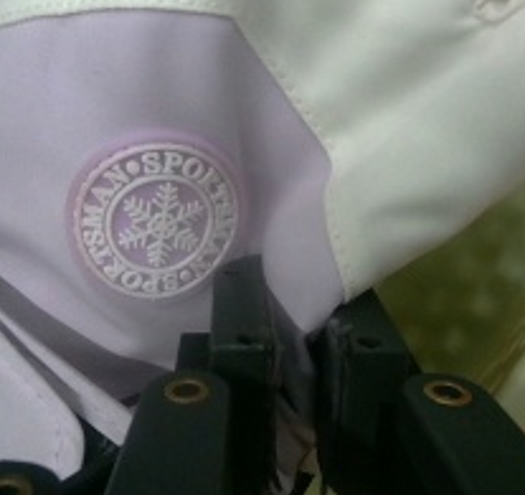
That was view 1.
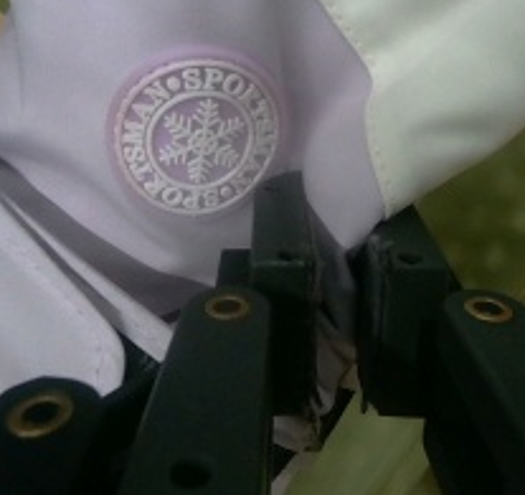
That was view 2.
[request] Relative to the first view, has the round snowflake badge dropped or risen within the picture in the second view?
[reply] Risen
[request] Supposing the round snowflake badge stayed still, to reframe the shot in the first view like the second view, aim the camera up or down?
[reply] Down
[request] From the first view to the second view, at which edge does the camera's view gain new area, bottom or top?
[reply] Bottom
